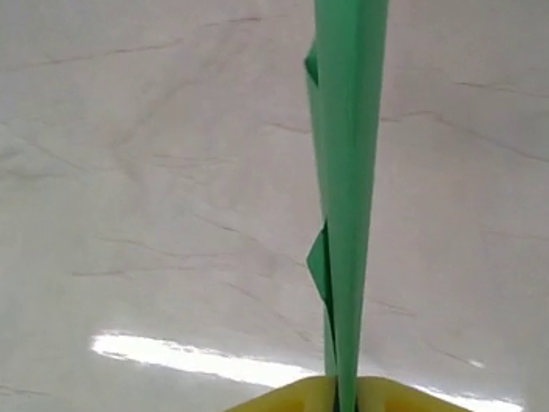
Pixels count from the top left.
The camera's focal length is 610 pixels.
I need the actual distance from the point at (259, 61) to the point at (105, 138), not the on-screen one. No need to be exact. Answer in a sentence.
It comes to 8 centimeters.
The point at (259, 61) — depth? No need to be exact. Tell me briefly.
Somewhere near 26 centimeters.
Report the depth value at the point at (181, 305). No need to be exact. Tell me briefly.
Roughly 29 centimeters.
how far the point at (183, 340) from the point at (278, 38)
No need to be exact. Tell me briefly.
Around 14 centimeters, point to point.
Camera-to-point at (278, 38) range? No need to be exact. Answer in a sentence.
I'd say 26 centimeters.
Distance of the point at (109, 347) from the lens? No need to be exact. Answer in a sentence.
It's 30 centimeters away.
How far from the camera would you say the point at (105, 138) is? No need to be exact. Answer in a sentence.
The point at (105, 138) sits about 29 centimeters away.
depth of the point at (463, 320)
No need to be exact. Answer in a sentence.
The camera is 25 centimeters from the point at (463, 320).
